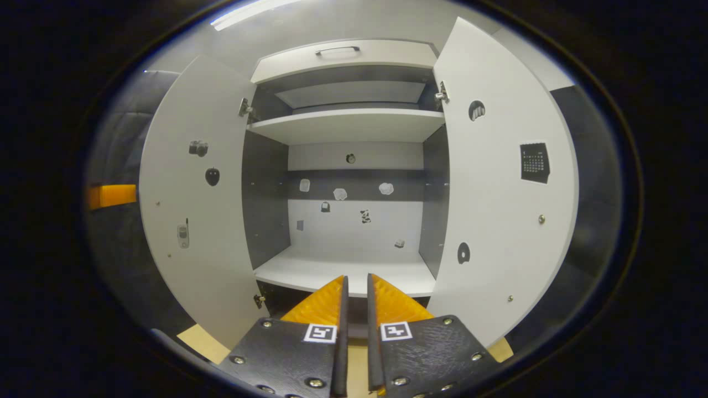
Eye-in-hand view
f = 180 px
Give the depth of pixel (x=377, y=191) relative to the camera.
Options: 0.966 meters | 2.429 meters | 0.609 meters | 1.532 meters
0.609 meters
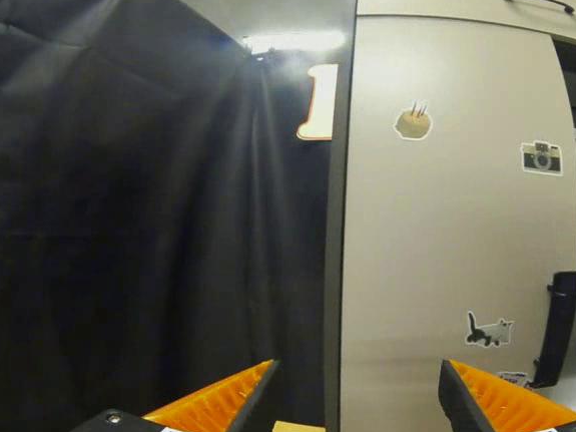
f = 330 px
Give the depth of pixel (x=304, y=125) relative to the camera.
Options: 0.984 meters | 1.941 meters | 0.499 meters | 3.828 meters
0.984 meters
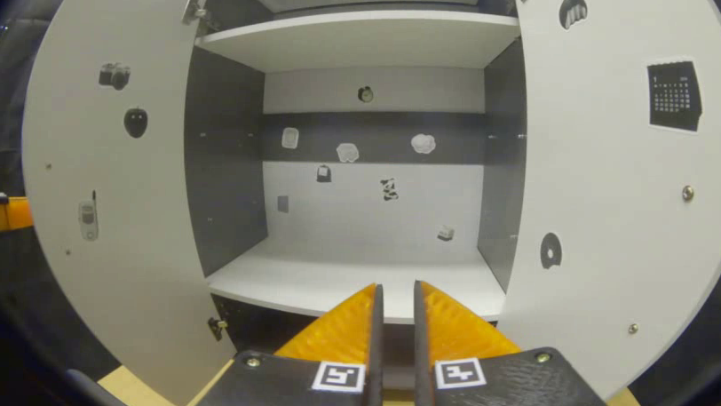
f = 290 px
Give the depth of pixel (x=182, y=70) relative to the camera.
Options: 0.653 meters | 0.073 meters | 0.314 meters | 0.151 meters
0.314 meters
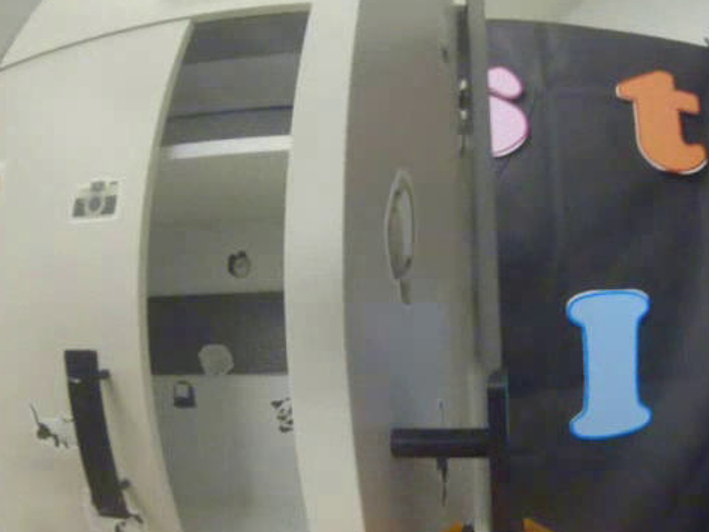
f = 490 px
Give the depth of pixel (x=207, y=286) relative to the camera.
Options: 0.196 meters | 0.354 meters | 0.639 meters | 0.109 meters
0.639 meters
